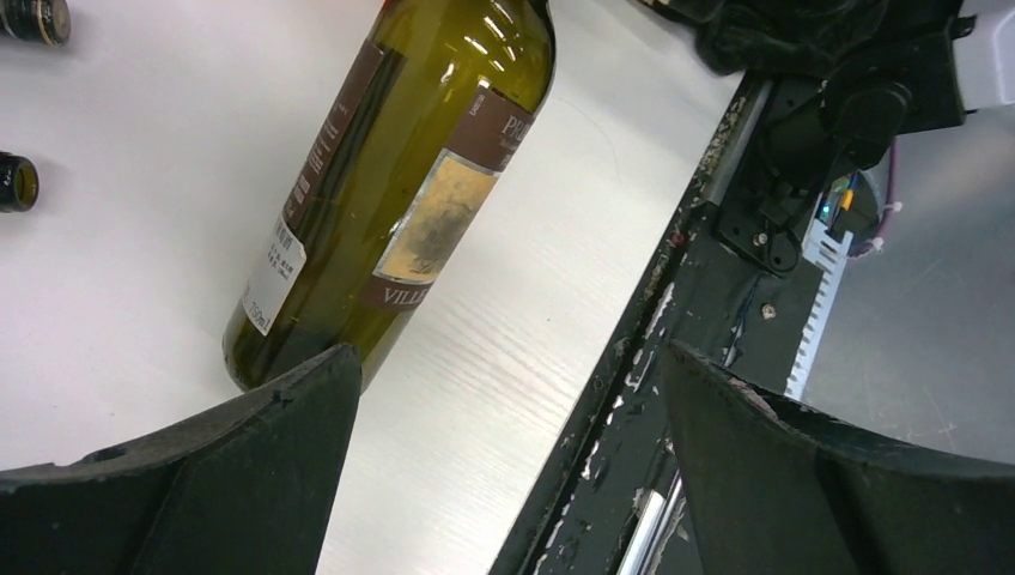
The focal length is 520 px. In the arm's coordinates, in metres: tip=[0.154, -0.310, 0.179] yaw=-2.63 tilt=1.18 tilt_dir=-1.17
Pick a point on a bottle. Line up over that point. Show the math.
Bottle: at (438, 102)
Where the gripper would land: (440, 397)
Offset right in the image ≈ -0.022 m
Offset up in the image ≈ 0.094 m
Image right, in the arm's axes = (cos(yaw), sin(yaw)) = (cos(-2.63), sin(-2.63)) = (-0.872, -0.490)
Image up, in the arm's axes = (-sin(yaw), cos(yaw)) = (0.490, -0.872)
Move = offset right × image right + offset up × image up = -0.022 × (-0.872, -0.490) + 0.094 × (0.490, -0.872) = (0.065, -0.071) m
New position = tip + move = (0.154, -0.310) + (0.065, -0.071) = (0.219, -0.381) m
Length of the move = √(0.065² + (-0.071)²) = 0.096 m
Lined up before the move (within 0.02 m)? 0.096 ≥ 0.02, so no
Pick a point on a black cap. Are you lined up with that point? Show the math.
Black cap: at (19, 176)
Where the gripper would land: (440, 397)
Offset right in the image ≈ -0.207 m
Offset up in the image ≈ 0.095 m
Image right, in the arm's axes = (cos(yaw), sin(yaw)) = (cos(-2.63), sin(-2.63)) = (-0.872, -0.490)
Image up, in the arm's axes = (-sin(yaw), cos(yaw)) = (0.490, -0.872)
Move = offset right × image right + offset up × image up = -0.207 × (-0.872, -0.490) + 0.095 × (0.490, -0.872) = (0.227, 0.019) m
New position = tip + move = (0.154, -0.310) + (0.227, 0.019) = (0.381, -0.291) m
Length of the move = √(0.227² + 0.019²) = 0.228 m
Lined up (within 0.02 m)? 0.228 ≥ 0.02, so no
